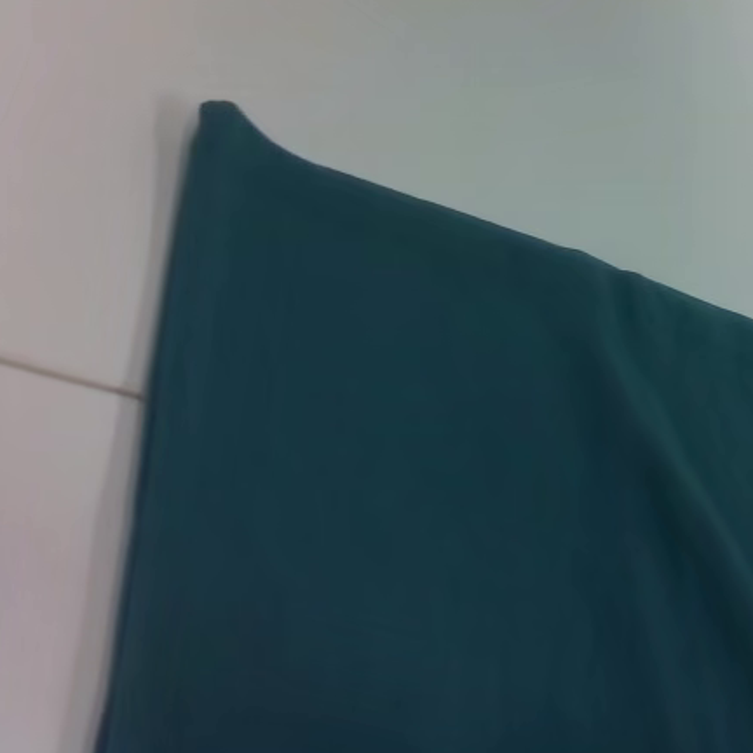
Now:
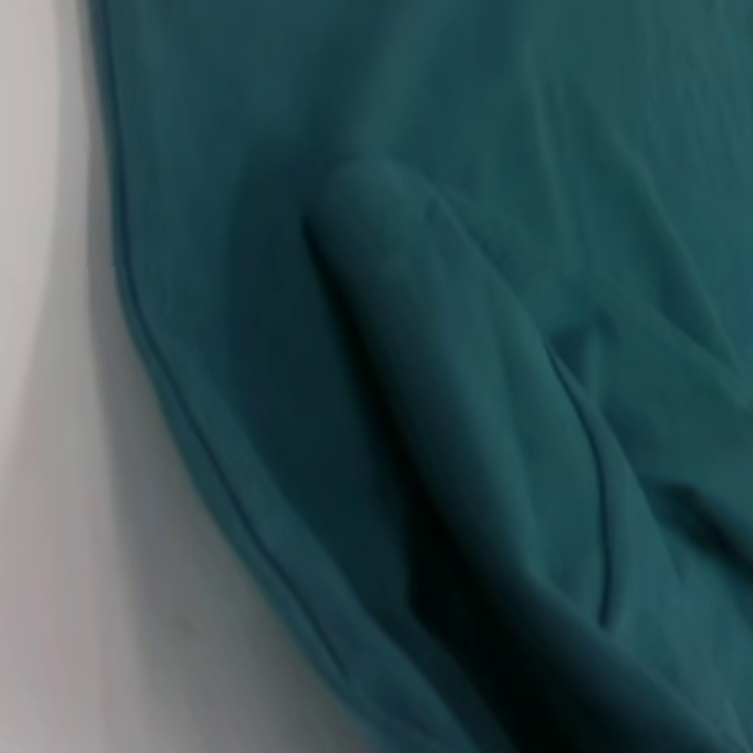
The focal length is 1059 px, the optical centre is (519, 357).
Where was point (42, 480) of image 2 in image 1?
out of view
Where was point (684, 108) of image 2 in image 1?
out of view
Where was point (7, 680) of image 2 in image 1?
out of view
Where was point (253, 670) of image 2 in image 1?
out of view
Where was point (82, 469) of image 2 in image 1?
out of view
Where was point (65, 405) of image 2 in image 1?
out of view
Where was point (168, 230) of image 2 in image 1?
out of view
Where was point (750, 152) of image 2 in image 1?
out of view
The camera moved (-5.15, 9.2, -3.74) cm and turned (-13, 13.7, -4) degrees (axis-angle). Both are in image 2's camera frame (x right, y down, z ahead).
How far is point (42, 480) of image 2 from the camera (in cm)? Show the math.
In image 1: out of view, so can't triangulate
Depth by eye ≈ 20.7 cm
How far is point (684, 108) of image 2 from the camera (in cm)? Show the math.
In image 1: out of view, so can't triangulate
Depth by eye ≈ 45.7 cm
